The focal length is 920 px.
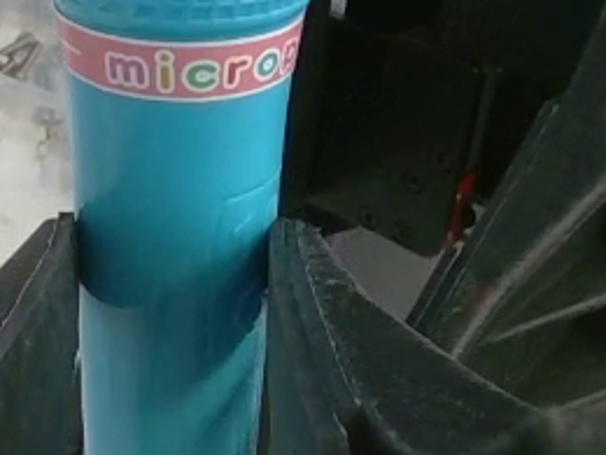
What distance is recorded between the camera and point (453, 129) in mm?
200

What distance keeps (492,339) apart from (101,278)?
0.067 m

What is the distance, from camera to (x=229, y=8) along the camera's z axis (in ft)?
0.395

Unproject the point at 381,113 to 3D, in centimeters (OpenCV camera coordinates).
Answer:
(1.7, -2.6, 20.8)

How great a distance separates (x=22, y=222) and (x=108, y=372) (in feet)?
1.103

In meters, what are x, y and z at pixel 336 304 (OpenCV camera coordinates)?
(0.004, 0.009, 0.106)

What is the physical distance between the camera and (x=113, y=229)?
0.463ft

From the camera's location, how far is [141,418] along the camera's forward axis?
16.1cm

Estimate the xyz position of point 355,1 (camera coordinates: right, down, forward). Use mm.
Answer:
(12, -53, 211)

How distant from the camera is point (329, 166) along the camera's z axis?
0.729ft

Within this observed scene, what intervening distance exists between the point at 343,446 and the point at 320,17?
0.147 m

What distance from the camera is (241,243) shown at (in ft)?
0.477

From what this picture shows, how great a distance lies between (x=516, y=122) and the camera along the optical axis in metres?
0.194

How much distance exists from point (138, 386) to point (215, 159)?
0.045 meters

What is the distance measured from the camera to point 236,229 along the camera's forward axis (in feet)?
0.470

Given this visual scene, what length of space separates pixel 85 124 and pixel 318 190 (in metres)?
0.098

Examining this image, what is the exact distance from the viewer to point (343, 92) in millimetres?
212

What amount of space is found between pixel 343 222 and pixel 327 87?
0.036 meters
